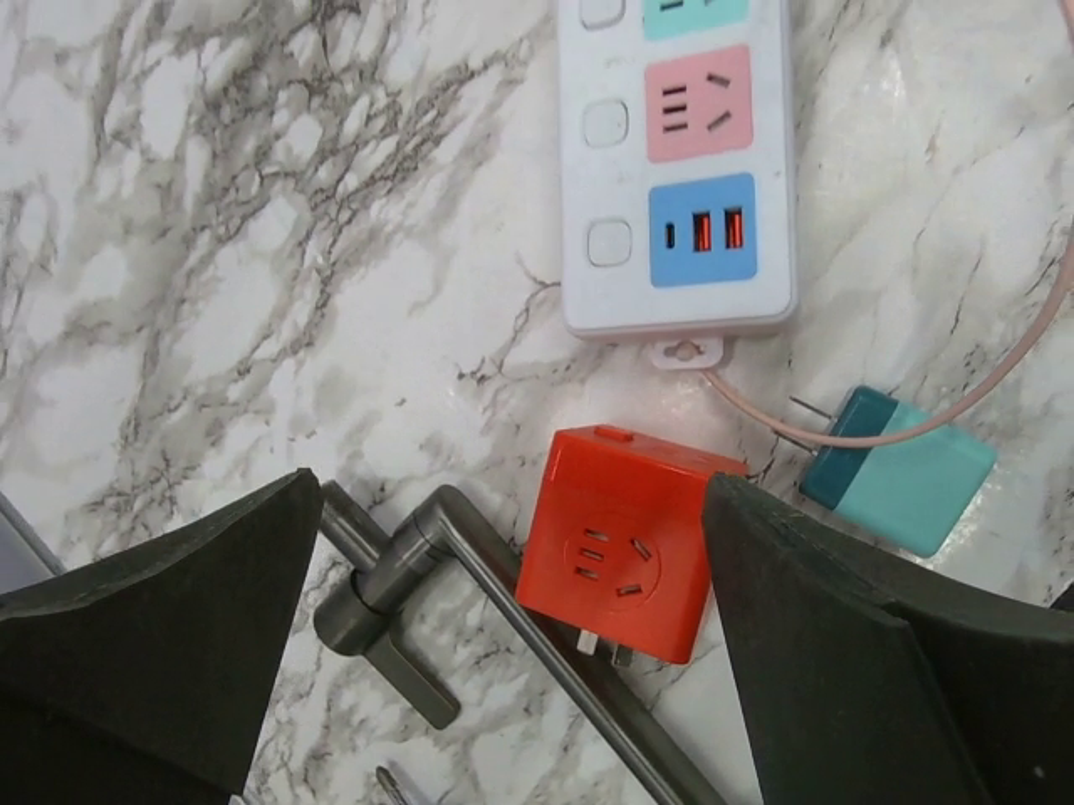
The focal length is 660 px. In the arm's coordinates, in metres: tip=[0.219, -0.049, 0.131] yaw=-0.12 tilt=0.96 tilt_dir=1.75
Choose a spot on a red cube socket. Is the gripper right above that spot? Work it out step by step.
Red cube socket: pixel (616, 560)
Spot straight below the gripper: (595, 475)
Error right in the image ≈ 0.006 m
Error up in the image ≈ -0.026 m
Image right, in the arm's axes = (cos(yaw), sin(yaw)) = (cos(-0.12), sin(-0.12)) = (0.993, -0.120)
Image up, in the arm's axes = (-sin(yaw), cos(yaw)) = (0.120, 0.993)
Move = error right * image right + error up * image up = 0.006 * (0.993, -0.120) + (-0.026) * (0.120, 0.993) = (0.003, -0.027) m
Goal = tip + move = (0.219, -0.049) + (0.003, -0.027) = (0.222, -0.076) m
Distance to move = sqrt(0.003^2 + (-0.027)^2) = 0.027 m
Lined up (within 0.02 m)? 0.027 >= 0.02, so no
